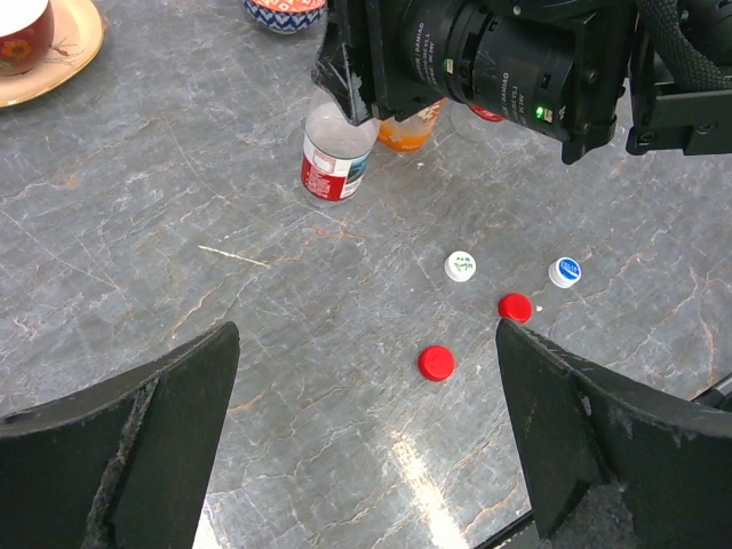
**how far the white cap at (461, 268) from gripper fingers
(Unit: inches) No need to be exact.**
Something like 12 in.

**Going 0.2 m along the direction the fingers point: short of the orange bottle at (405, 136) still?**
yes

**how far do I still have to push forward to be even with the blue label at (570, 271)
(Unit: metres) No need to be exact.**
0.22 m more.

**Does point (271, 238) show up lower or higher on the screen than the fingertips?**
In the image, point (271, 238) appears higher than the fingertips.

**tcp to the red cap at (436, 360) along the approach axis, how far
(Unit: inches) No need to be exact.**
5 in along the approach axis.

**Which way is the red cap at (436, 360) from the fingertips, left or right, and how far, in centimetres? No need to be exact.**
Roughly 6 cm to the right for the red cap at (436, 360).

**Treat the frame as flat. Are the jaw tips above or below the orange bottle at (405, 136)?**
In the frame, the jaw tips are below the orange bottle at (405, 136).

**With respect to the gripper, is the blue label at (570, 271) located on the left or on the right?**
Going by the photo, right.

